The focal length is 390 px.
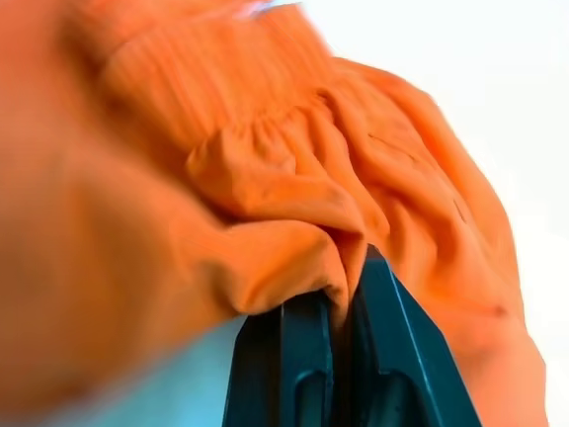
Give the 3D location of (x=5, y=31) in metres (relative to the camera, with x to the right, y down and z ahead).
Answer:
(-0.073, -0.048, 0.102)

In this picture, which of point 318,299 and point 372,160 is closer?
point 318,299

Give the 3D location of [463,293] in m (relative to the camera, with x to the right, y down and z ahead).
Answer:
(0.052, 0.023, 0.112)

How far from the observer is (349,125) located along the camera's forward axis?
0.112m

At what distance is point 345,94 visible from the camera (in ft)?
0.386

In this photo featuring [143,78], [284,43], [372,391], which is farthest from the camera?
[284,43]

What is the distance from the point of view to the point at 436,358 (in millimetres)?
61

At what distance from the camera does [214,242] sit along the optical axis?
0.220 ft

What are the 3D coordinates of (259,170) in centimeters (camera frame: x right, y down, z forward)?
(-0.5, -0.9, 7.8)

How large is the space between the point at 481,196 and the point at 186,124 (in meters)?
0.117

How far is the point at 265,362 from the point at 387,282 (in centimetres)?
2.5

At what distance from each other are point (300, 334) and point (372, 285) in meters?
0.015

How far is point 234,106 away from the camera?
8.9 centimetres

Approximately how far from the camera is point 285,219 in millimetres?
72

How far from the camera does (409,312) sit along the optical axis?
66 mm

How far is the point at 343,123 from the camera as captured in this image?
0.367 feet

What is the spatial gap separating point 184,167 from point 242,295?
0.100 ft

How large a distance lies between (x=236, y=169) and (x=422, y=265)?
6.3 cm

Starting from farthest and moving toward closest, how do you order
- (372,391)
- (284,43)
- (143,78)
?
(284,43)
(143,78)
(372,391)

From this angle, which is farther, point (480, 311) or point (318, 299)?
point (480, 311)

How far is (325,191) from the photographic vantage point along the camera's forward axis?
0.078 meters
